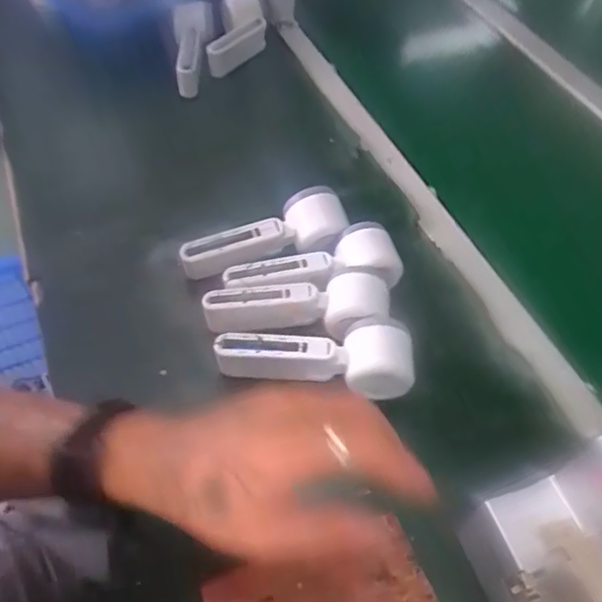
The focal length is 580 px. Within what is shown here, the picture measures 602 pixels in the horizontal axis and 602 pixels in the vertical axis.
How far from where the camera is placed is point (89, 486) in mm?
330

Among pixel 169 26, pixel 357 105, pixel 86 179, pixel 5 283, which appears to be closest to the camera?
pixel 169 26

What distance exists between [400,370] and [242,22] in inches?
18.30

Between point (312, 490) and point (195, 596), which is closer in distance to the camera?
point (312, 490)

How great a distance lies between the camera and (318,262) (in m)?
0.527

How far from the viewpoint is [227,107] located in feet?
2.612

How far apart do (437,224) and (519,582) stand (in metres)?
0.364

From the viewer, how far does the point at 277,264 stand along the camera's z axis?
0.526m

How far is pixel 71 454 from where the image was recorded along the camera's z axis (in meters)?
0.329

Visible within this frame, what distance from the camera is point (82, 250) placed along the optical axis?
22.94 inches

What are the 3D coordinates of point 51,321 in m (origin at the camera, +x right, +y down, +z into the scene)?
(-0.256, 0.021, 0.589)

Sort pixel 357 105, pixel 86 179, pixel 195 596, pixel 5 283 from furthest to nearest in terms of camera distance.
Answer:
1. pixel 86 179
2. pixel 5 283
3. pixel 357 105
4. pixel 195 596

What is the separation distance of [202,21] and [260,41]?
103 mm

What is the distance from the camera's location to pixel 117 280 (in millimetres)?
572

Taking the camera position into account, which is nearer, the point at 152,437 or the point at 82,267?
the point at 152,437

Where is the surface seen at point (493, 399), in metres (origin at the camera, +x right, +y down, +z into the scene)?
(0.175, 0.089, 0.525)

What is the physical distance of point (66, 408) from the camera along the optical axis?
359mm

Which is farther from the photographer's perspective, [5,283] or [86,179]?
[86,179]

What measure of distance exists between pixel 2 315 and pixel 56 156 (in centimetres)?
34.5

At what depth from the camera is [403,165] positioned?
64.3cm

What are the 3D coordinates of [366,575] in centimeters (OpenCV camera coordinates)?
(4.4, 18.3, 38.2)

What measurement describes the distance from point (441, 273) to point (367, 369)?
171 mm

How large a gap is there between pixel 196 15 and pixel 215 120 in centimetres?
22.3
